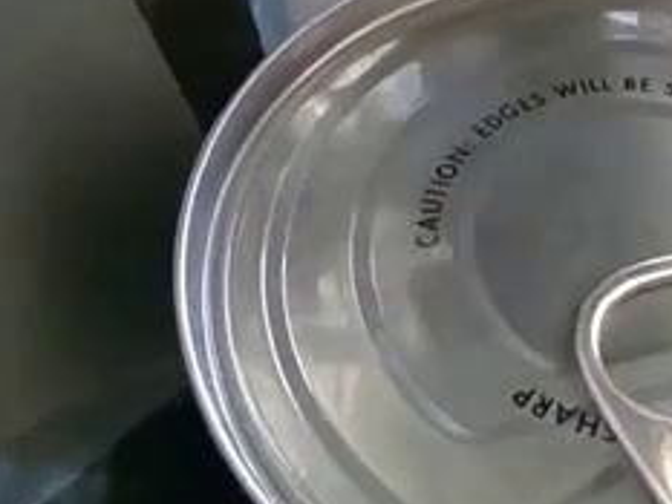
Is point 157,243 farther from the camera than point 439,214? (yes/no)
yes

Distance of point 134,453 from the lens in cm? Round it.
8 cm

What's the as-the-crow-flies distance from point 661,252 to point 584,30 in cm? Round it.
3 cm

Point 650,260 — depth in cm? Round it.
9 cm

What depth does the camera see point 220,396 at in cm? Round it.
9 cm

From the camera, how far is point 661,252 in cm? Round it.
9 cm

